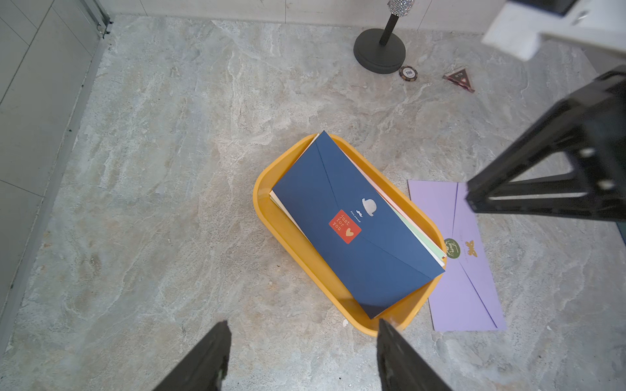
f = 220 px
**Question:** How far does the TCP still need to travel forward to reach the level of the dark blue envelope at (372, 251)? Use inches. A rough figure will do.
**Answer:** The dark blue envelope at (372, 251) is 6 inches ahead.

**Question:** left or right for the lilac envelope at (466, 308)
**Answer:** Should be right.

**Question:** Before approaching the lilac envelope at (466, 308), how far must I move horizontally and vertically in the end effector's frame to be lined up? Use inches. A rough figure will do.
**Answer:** In the gripper's own frame, pointing the fingers straight at the lilac envelope at (466, 308) calls for a shift of 9 inches right and 7 inches down.

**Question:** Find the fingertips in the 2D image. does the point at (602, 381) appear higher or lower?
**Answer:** In the 2D image, the point at (602, 381) appears lower than the fingertips.

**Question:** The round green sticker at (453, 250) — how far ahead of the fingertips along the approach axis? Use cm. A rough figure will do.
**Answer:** Close to 21 centimeters.

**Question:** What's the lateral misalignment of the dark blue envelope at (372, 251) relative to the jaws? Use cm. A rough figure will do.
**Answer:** Roughly 9 centimeters right.

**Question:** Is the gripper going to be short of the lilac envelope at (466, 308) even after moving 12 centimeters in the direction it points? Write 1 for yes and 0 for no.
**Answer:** 1

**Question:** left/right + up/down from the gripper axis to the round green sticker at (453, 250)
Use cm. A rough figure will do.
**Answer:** In the end effector's frame, pointing the fingers straight at the round green sticker at (453, 250) calls for a shift of 23 centimeters right and 12 centimeters down.

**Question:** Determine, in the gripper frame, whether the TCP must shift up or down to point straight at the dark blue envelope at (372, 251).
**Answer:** To aim directly at the dark blue envelope at (372, 251), the end effector must shift, in its own frame, down.

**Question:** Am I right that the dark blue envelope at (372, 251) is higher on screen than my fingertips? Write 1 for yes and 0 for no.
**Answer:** 1.

